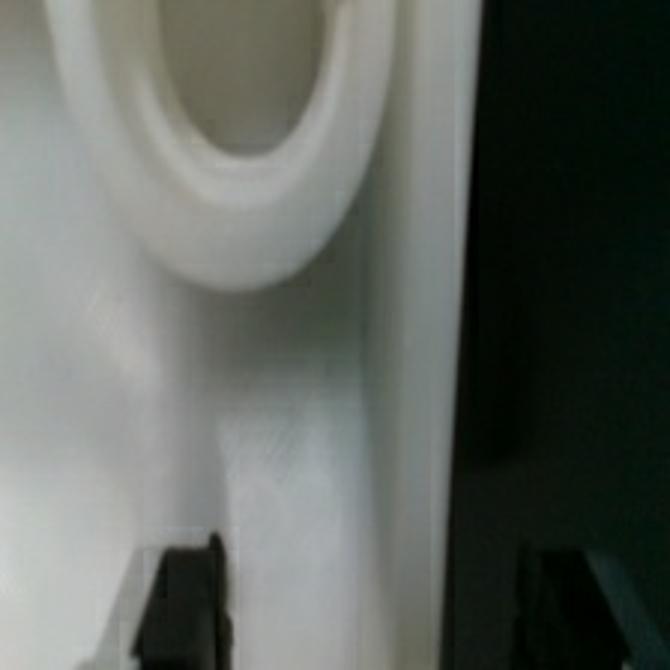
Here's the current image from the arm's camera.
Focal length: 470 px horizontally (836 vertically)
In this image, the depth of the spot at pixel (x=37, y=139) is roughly 72 mm.
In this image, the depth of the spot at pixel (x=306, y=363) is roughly 85 mm.
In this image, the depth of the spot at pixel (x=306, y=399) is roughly 86 mm.
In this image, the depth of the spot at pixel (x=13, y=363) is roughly 78 mm.
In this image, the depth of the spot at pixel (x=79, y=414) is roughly 81 mm.
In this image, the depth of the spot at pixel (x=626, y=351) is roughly 96 mm.
